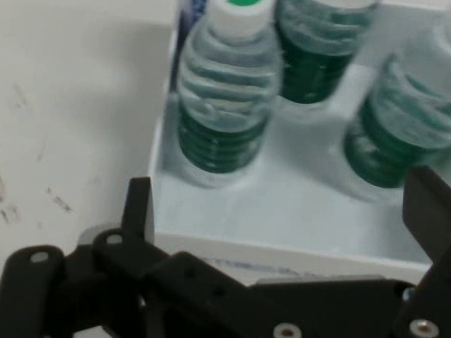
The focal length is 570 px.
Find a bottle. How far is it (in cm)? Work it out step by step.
Pixel: (231, 62)
Opposite edges: (178, 76), (280, 76)
Apparent span = 280 − 178 = 102 px
True span ≈ 5.7 cm
Distance from the camera = focal length × true span / apparent span = 570 × 5.7 / 102 = 31.9 cm
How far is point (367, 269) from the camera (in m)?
0.32
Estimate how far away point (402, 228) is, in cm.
41.2
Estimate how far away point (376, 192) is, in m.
0.40
